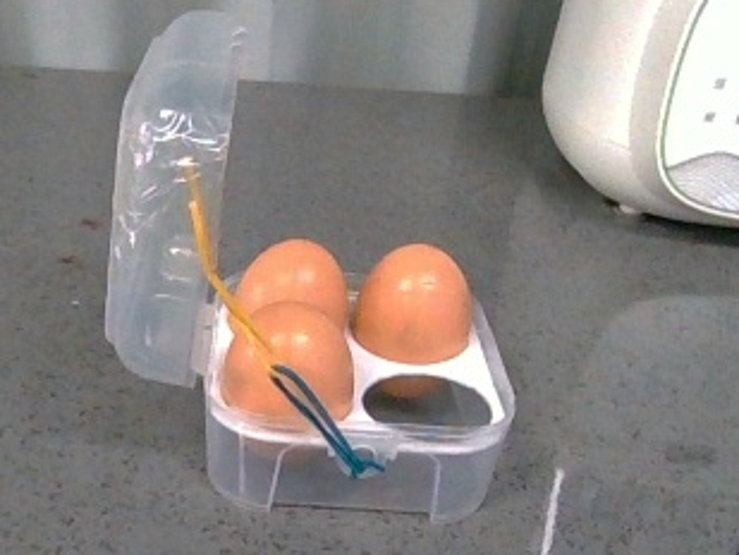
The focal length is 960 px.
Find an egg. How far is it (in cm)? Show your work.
Pixel: (295, 271)
Edge pixels: (244, 272), (346, 286)
Span in pixels = √((346 − 244)² + (286 − 272)²) = 103 px
True span ≈ 3.6 cm
Depth = focal length × true span ÷ span in pixels = 960 × 3.6 ÷ 103 = 33.6 cm
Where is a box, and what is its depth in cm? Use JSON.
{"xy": [438, 441], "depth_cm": 29.5}
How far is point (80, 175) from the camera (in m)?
0.559
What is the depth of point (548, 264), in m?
0.486
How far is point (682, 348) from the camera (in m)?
0.422
